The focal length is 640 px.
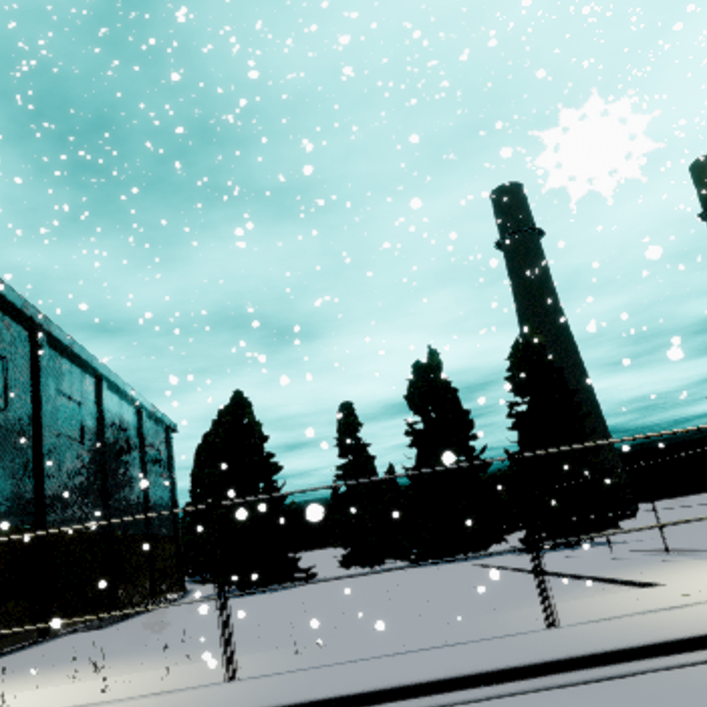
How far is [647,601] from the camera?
1269 centimetres

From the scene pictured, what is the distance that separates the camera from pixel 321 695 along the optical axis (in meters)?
8.66

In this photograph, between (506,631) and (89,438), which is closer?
(506,631)

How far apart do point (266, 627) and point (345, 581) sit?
18579 mm

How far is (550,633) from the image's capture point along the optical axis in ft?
35.6

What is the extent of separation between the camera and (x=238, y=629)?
20.4m

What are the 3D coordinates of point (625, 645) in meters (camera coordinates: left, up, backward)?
(-3.67, -4.01, -9.05)

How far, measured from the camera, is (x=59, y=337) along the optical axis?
113 feet

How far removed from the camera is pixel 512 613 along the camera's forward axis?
45.1ft

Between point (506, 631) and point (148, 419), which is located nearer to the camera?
point (506, 631)

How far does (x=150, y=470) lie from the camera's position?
53580mm

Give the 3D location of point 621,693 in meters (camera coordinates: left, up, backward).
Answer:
(-3.14, -4.06, -7.86)

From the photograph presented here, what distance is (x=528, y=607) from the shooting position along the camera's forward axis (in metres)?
15.4

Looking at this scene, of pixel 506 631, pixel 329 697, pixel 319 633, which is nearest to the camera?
pixel 329 697

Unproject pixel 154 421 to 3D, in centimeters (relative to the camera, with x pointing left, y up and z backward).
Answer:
(1825, -630, -5709)

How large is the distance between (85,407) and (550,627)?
35.1 meters

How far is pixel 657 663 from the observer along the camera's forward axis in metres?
8.69

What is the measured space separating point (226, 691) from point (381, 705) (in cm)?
283

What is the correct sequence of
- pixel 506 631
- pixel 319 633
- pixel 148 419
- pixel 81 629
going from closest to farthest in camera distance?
pixel 506 631 < pixel 319 633 < pixel 81 629 < pixel 148 419

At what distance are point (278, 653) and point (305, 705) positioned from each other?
482 cm

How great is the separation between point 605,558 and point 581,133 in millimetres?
25455

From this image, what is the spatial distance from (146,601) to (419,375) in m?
26.1

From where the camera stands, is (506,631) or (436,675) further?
(506,631)
